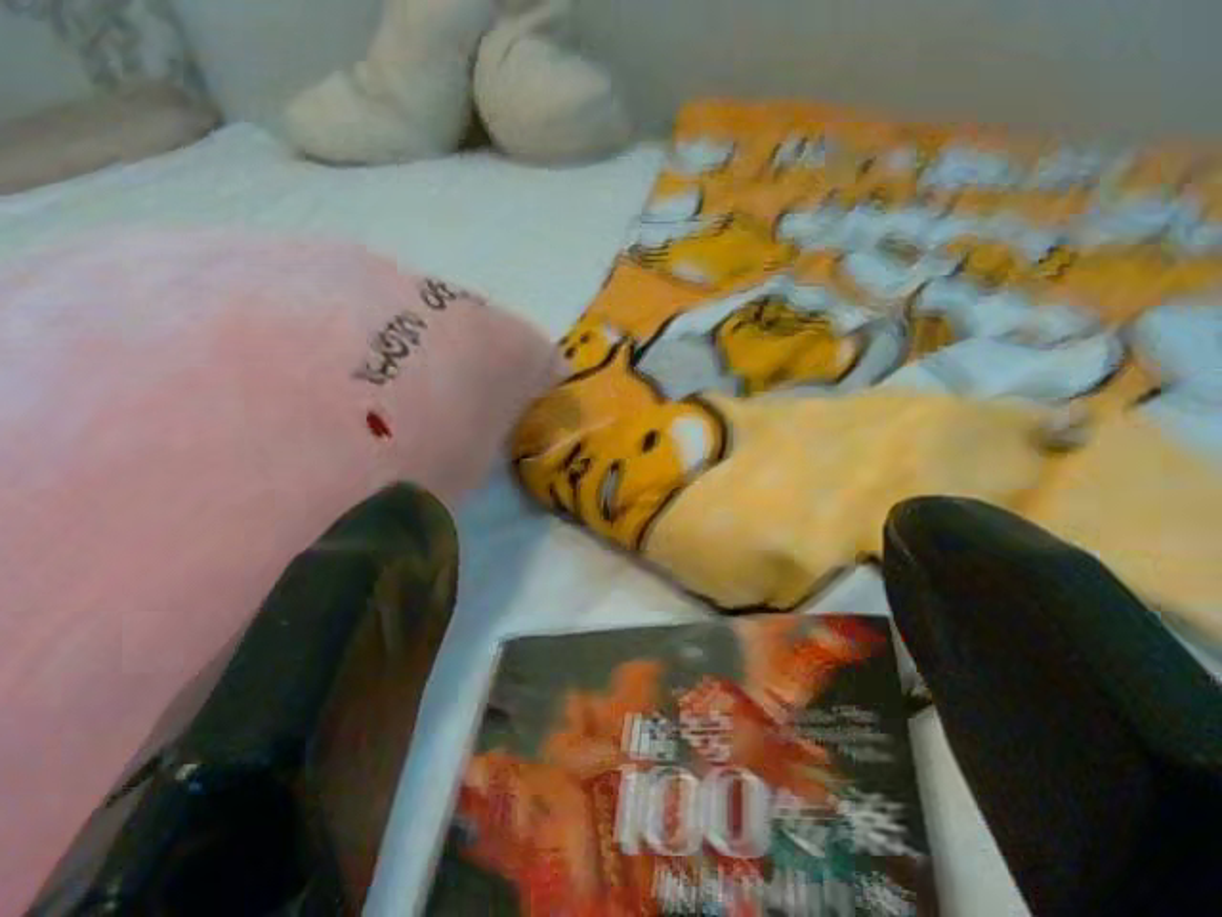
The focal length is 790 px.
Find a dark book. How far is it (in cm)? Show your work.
Position in the image: (718, 765)
Edge pixels: (466, 766), (911, 766)
Size in pixels = 911 - 466 = 445 px
Actual size ≈ 13.1 cm
Depth = focal length * actual size / size in pixels = 790 * 13.1 / 445 = 23.3 cm
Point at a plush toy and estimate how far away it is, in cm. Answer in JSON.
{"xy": [548, 106], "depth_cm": 92.3}
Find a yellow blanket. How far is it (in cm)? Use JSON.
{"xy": [854, 314], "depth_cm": 52.9}
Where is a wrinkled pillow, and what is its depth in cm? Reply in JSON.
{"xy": [214, 390], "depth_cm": 23.2}
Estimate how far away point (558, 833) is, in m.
0.220
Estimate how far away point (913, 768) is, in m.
0.211
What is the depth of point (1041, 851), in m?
0.072
